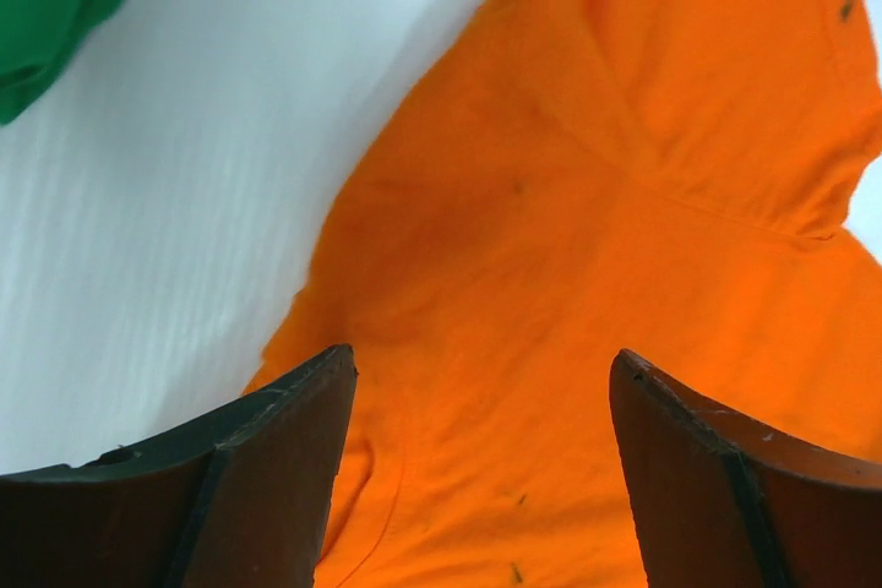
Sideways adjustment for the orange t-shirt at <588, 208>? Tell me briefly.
Just about 0.042 m right.
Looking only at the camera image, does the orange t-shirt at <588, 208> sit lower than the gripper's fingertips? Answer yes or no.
No.
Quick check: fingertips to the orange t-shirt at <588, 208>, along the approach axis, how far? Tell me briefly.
Still 0.073 m.
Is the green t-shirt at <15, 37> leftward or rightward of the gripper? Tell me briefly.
It's left for the green t-shirt at <15, 37>.
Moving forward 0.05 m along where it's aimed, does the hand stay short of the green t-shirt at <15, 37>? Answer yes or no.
No.
